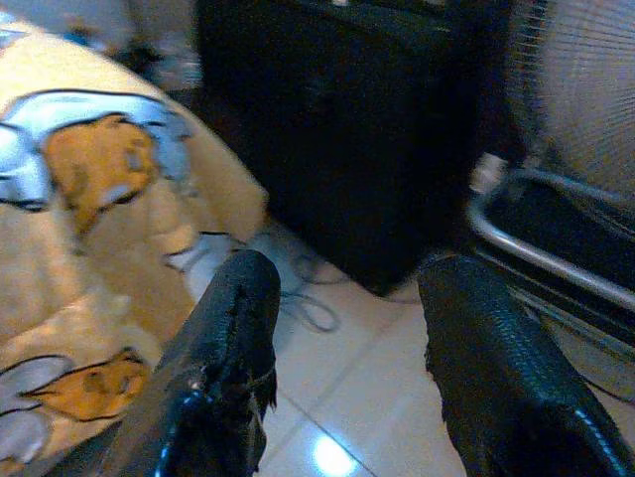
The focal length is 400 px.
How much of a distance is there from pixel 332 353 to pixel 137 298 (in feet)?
1.472

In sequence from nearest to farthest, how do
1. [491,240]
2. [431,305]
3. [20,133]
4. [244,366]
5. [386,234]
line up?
[244,366]
[431,305]
[20,133]
[491,240]
[386,234]

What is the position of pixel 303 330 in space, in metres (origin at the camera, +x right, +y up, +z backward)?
(-0.032, -0.214, -0.917)

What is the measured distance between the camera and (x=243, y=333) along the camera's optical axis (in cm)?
6.7

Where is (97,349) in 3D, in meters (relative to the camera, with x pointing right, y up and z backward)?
(-0.287, -0.147, -0.520)

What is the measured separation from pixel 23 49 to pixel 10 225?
0.238 m

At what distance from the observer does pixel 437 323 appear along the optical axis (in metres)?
0.090

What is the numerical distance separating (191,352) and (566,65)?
0.619 meters

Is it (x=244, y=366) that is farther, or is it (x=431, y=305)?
(x=431, y=305)

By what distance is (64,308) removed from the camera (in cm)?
48.3

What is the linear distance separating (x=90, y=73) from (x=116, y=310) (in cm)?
31.1

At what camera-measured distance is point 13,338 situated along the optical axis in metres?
0.470

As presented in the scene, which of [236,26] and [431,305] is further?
[236,26]

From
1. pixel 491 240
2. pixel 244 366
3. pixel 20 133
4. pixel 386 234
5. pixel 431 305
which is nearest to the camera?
pixel 244 366

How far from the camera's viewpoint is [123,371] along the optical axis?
564 millimetres

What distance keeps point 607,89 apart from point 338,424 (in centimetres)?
69.6

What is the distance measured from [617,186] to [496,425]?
0.603 m

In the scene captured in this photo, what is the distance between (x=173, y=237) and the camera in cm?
60.6

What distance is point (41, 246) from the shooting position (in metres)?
0.439

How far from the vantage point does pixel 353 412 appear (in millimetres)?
799

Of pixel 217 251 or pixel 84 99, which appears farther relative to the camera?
pixel 217 251

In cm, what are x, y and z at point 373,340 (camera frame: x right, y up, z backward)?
(12.8, -23.3, -90.1)

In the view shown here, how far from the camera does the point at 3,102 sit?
429 millimetres
